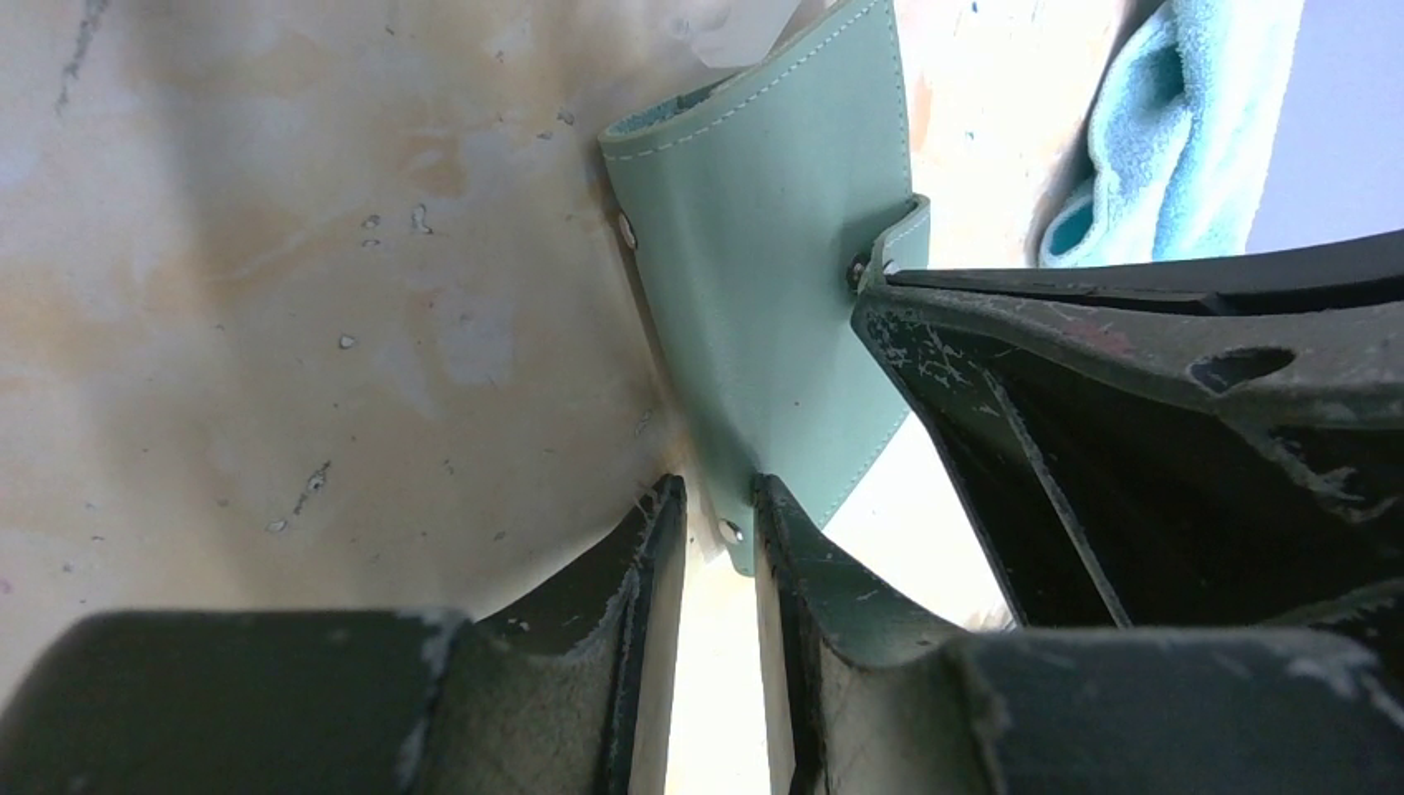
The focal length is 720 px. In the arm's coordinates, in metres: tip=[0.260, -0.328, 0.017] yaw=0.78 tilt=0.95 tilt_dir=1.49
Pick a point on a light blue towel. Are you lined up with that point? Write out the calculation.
Light blue towel: pixel (1182, 125)
Where the gripper would land if lowered vertically: (713, 490)
Gap right in the image ≈ 0.263 m
Gap up in the image ≈ 0.083 m
Image right, in the arm's axes = (cos(yaw), sin(yaw)) = (cos(0.78), sin(0.78)) = (0.711, 0.703)
Image up, in the arm's axes = (-sin(yaw), cos(yaw)) = (-0.703, 0.711)
Move = gap right × image right + gap up × image up = 0.263 × (0.711, 0.703) + 0.083 × (-0.703, 0.711) = (0.129, 0.244) m
New position = tip + move = (0.260, -0.328) + (0.129, 0.244) = (0.389, -0.084) m
Distance to move = √(0.129² + 0.244²) = 0.276 m
Lined up (within 0.02 m)? 0.276 ≥ 0.02, so no
